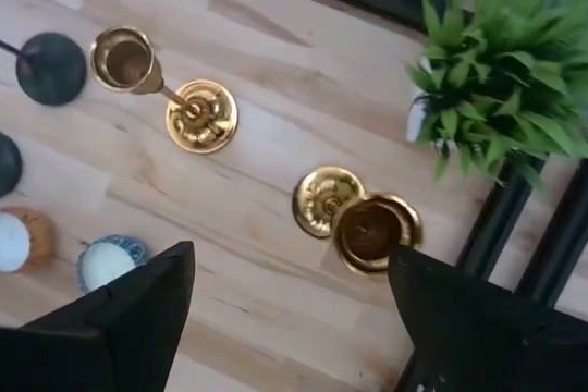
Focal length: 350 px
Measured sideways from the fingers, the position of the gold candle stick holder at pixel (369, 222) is 8.4 cm to the right.
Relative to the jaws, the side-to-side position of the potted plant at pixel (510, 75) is 11.2 cm to the right.
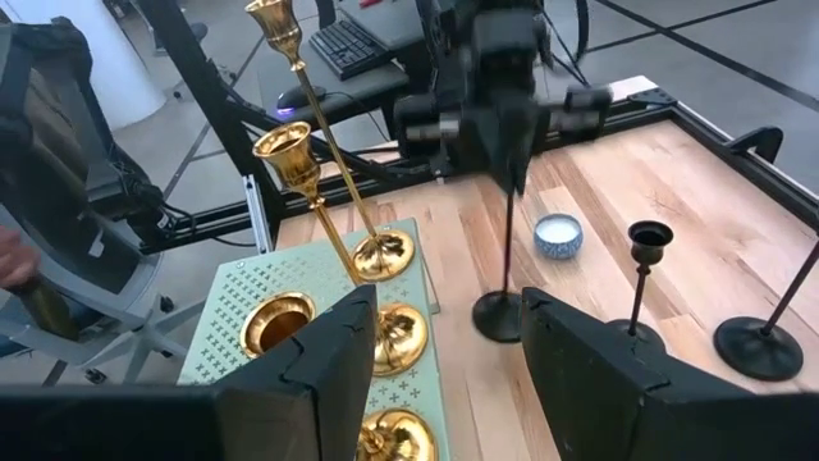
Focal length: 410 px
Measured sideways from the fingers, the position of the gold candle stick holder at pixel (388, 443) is 2.5 cm to the left.
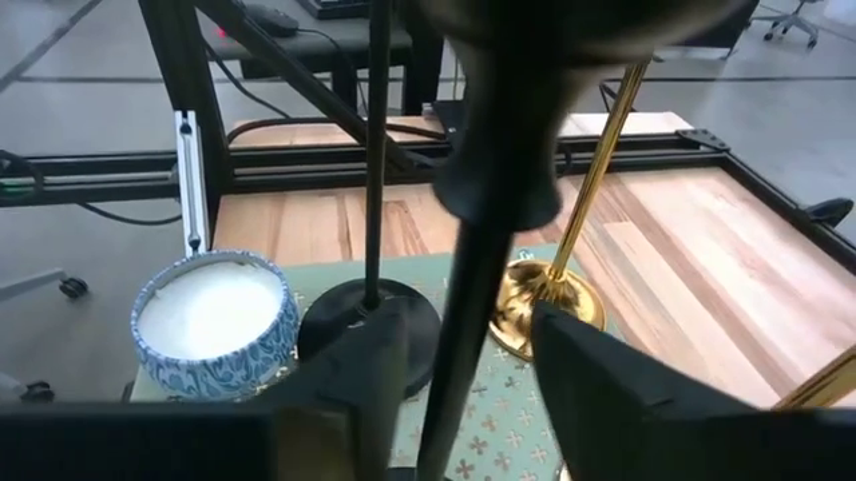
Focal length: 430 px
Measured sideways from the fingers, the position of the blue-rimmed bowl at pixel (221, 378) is 8.8 cm to the left.
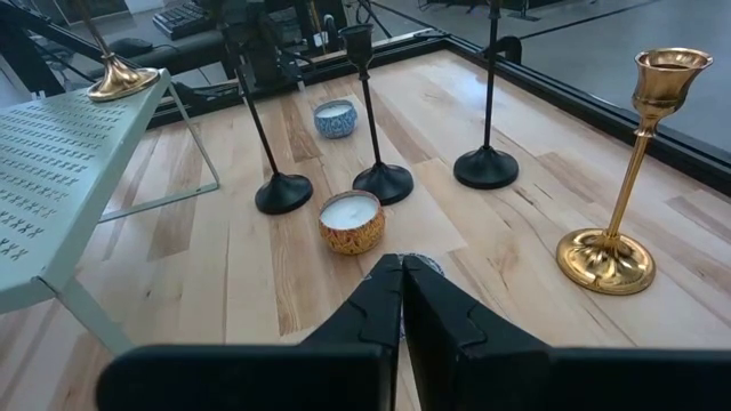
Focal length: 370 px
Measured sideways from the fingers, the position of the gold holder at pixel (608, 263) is 16.8 cm to the right.
